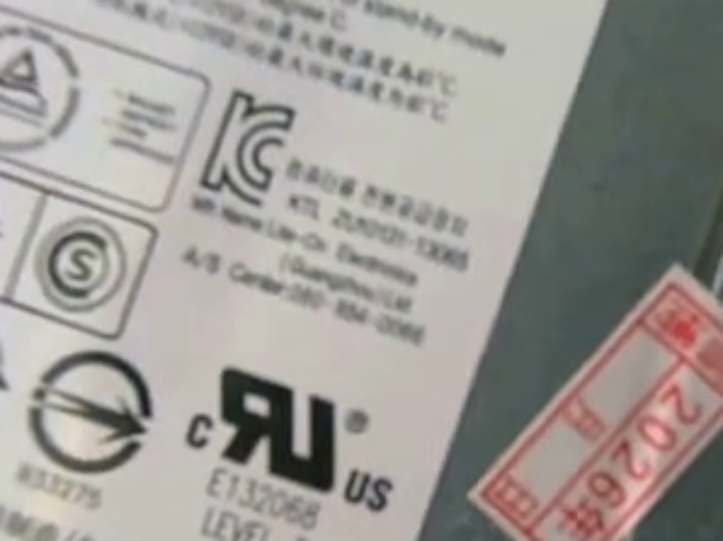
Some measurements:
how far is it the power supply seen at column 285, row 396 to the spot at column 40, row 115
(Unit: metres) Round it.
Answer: 0.02 metres.
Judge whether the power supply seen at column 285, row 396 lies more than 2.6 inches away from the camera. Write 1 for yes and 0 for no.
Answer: 0
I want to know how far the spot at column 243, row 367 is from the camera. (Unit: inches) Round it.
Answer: 2 inches.
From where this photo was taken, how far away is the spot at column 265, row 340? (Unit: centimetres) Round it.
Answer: 5 centimetres.
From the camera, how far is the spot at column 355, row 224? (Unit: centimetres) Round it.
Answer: 5 centimetres.
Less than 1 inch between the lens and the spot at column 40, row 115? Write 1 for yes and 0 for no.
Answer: 0
